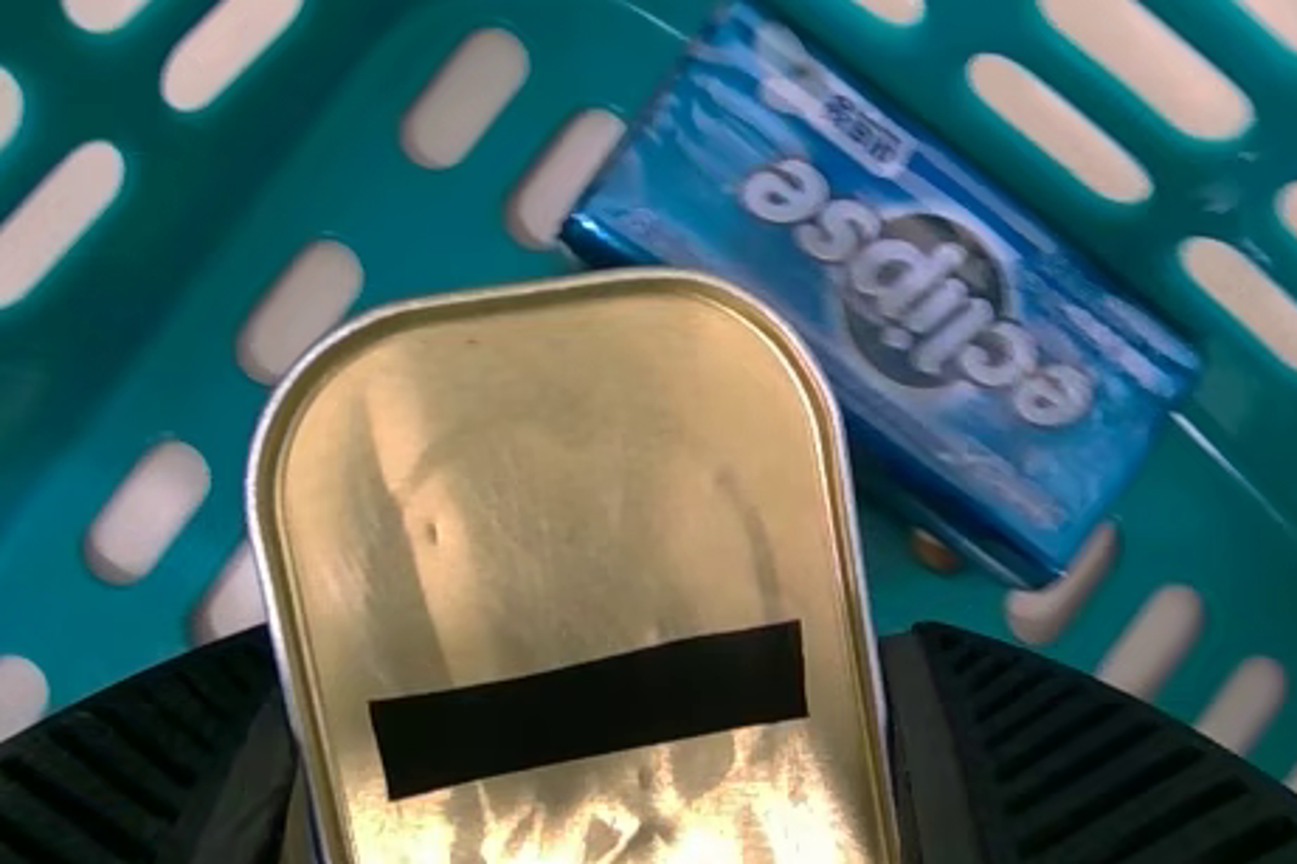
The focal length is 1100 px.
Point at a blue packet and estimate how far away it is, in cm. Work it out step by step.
Pixel: (1008, 392)
Opposite edges: (648, 113), (1120, 487)
Apparent span = √((1120 - 648)² + (487 - 113)²) = 602 px
Physical span ≈ 7.5 cm
Depth = focal length · physical span / apparent span = 1100 · 7.5 / 602 = 13.7 cm
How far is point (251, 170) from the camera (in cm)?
14.0
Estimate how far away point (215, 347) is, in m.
0.148
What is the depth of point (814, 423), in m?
0.108
